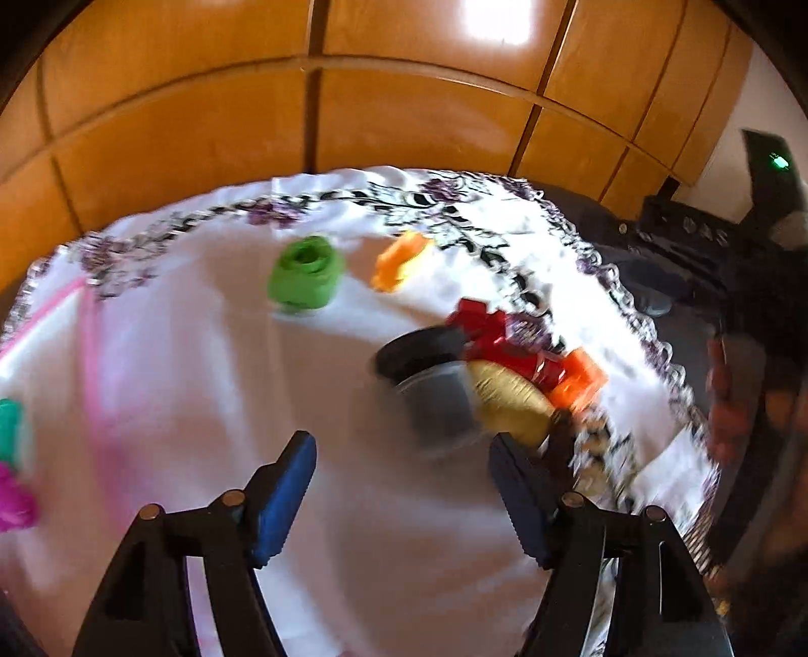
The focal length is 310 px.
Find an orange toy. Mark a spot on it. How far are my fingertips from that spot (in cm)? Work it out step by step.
Where the fingertips would meet: at (400, 434), depth ≈ 13.1 cm
Orange toy: at (405, 254), depth ≈ 24.2 cm
Ahead = object depth - fingertip depth = 24.2 - 13.1 = 11.1 cm
Right of the fingertips ≈ 0.3 cm
Down from the fingertips ≈ -11.4 cm
Distance = sqrt(ahead^2 + right^2 + down^2) = sqrt(11.1^2 + 0.3^2 + (-11.4)^2) = 15.9 cm
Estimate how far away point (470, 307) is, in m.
0.215
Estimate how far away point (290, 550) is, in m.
0.130
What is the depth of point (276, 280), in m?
0.193
